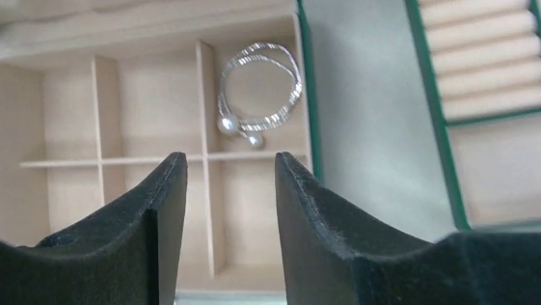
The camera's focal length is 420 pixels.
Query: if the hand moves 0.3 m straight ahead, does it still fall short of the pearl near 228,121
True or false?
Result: false
